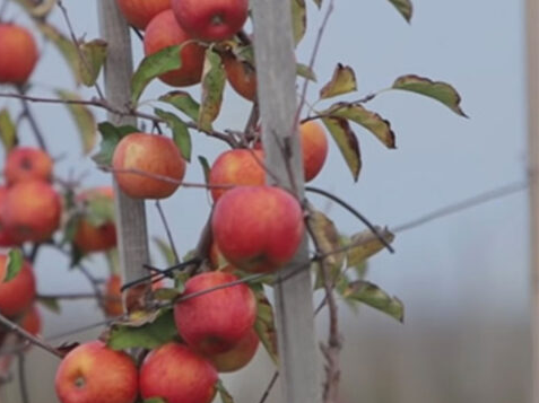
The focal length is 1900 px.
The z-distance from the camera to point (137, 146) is 175 centimetres.
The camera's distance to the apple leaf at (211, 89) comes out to 167 centimetres.
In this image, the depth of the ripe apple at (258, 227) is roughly 151 centimetres.
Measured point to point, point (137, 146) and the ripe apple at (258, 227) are 27 centimetres apart.
